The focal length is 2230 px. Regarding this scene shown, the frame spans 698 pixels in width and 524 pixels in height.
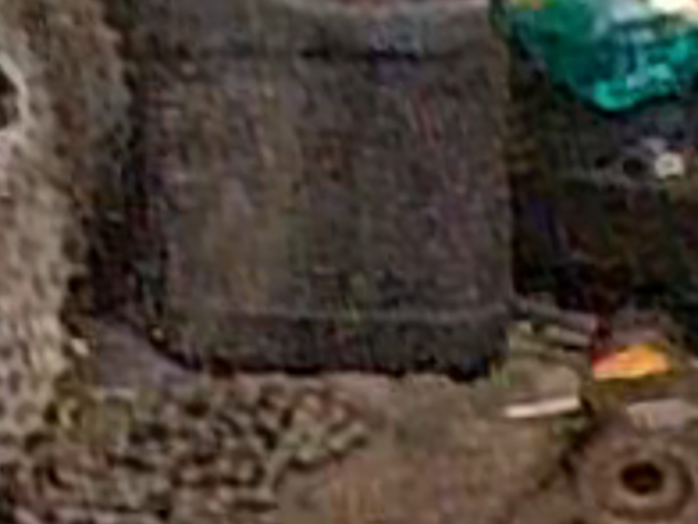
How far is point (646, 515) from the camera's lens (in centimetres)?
71.3

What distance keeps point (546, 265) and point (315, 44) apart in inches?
5.26

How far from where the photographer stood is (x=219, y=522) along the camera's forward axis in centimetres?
71.4

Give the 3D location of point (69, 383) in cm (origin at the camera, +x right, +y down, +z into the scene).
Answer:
(-9.7, 4.2, 77.7)

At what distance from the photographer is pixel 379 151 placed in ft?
2.68

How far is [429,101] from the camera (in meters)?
0.80

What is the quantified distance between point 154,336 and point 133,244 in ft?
0.12

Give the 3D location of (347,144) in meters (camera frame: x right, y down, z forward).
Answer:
(-0.001, -0.043, 0.814)

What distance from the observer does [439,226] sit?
83.5 cm

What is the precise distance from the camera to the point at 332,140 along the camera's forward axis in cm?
81.1

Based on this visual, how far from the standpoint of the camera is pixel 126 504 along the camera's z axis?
2.337 feet

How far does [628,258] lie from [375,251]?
0.10 meters

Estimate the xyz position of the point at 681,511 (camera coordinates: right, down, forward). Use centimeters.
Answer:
(10.6, 7.9, 71.3)

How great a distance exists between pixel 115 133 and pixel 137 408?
11.9 centimetres

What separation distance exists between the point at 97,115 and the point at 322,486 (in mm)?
178

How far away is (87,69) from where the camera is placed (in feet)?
2.75

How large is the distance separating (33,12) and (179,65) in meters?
0.06

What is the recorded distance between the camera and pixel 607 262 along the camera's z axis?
85.4cm
